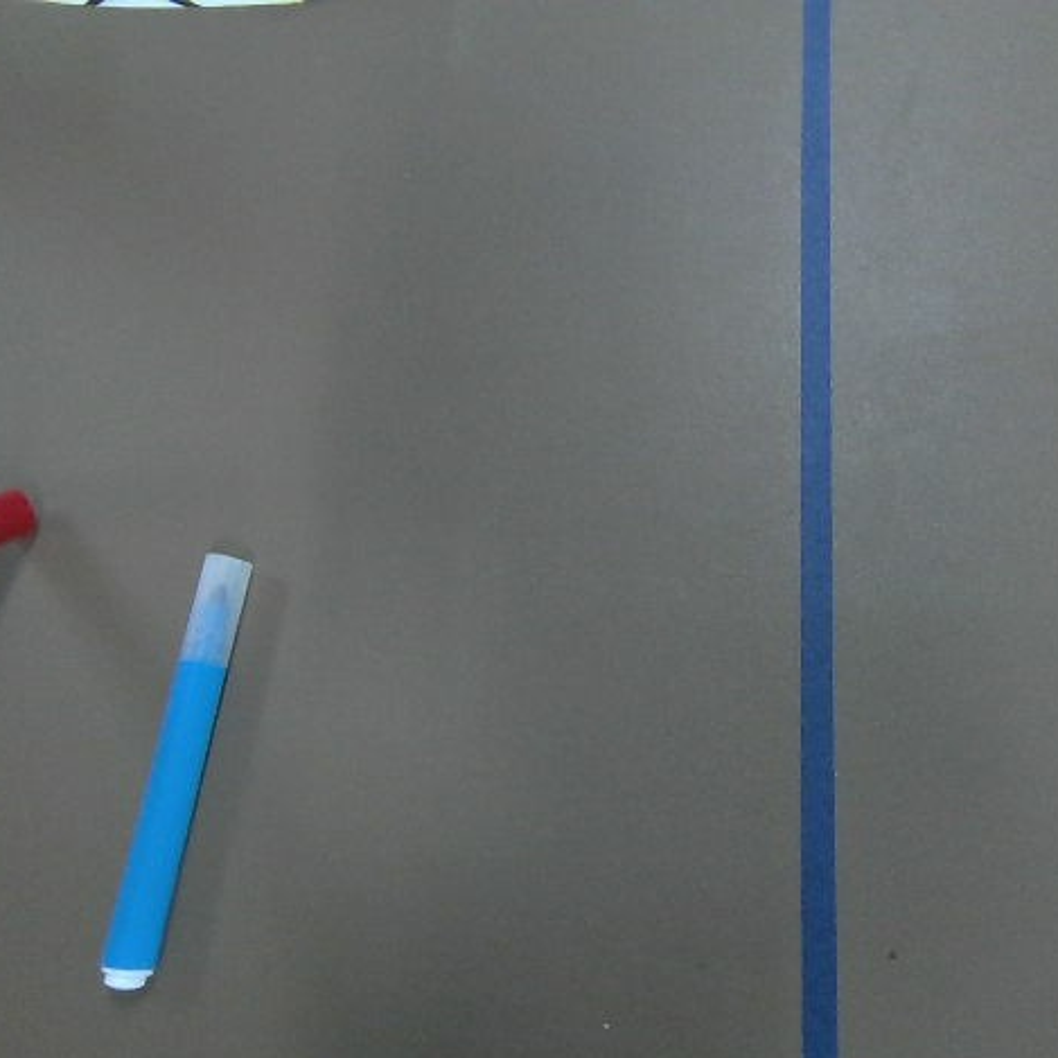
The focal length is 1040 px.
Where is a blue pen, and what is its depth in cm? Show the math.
Pixel: (156, 856)
Edge pixels: (123, 988), (233, 558)
Size in the image = √((233 - 123)² + (988 - 558)²) = 444 px
Actual size ≈ 13.3 cm
Distance = focal length · actual size / size in the image = 1040 · 13.3 / 444 = 31.2 cm
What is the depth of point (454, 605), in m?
0.34
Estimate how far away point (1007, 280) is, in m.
0.35
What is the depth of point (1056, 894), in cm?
30.1
